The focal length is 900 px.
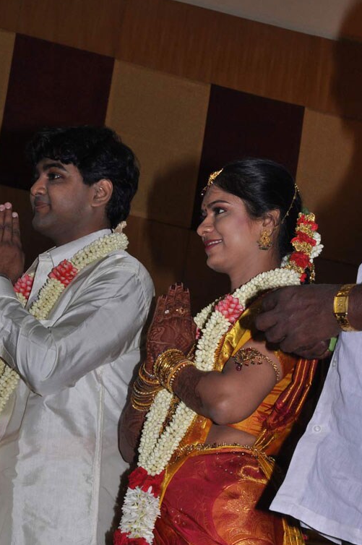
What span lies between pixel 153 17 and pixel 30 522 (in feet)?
13.7

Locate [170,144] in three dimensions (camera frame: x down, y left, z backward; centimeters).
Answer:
(-84, 7, -590)

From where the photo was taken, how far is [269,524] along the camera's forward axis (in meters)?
2.26

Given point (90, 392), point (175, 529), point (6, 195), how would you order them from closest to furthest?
point (175, 529), point (90, 392), point (6, 195)

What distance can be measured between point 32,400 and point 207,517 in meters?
0.68

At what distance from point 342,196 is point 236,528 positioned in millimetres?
4375

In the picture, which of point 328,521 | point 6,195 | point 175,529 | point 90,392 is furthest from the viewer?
point 6,195

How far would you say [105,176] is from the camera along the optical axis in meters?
3.13

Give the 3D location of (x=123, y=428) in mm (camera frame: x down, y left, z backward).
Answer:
(443, 164, -2539)

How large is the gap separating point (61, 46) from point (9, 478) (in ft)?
12.5

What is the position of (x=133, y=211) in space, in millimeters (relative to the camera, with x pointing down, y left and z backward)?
(-393, 307, -5760)

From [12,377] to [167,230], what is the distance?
3.23m

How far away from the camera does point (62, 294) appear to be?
2.86m

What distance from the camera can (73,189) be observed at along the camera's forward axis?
3068 mm

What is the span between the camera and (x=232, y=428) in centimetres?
234

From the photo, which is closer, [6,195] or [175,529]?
[175,529]

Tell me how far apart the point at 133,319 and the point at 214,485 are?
2.13 ft

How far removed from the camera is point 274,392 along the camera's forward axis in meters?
2.32

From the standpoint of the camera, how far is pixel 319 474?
67.4 inches

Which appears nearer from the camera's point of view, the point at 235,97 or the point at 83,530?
the point at 83,530

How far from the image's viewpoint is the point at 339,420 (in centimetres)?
172

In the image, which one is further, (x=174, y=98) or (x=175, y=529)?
(x=174, y=98)

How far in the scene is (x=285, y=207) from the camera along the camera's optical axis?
8.63 ft
